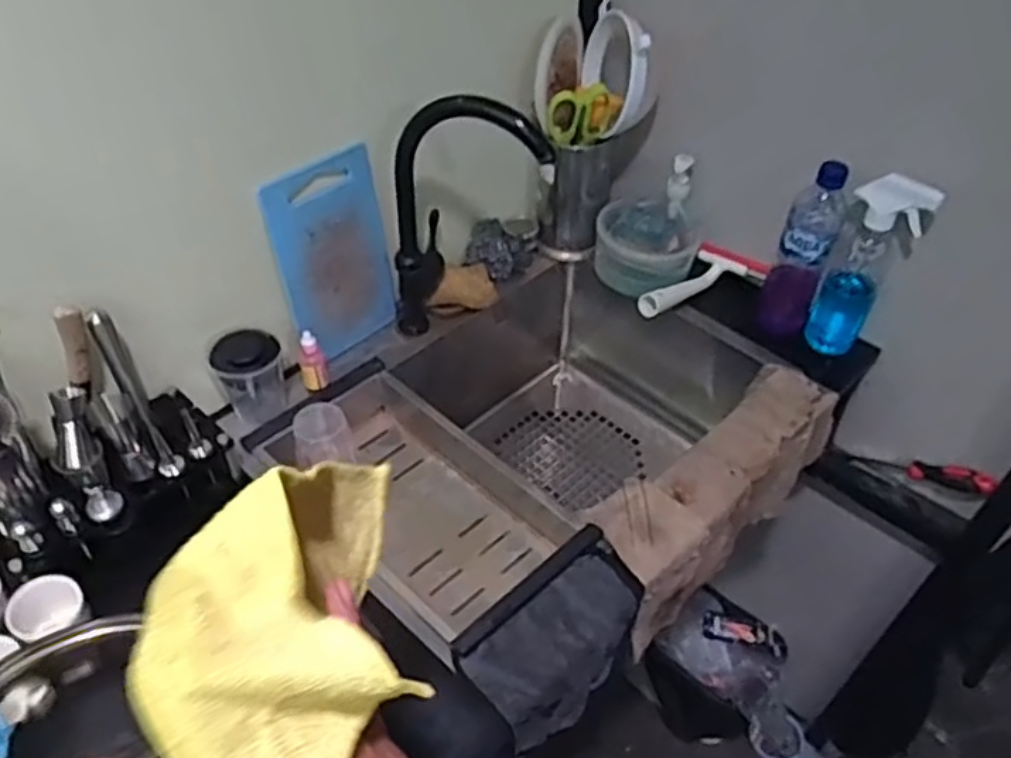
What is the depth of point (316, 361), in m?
0.933
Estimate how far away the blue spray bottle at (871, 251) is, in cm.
93.1
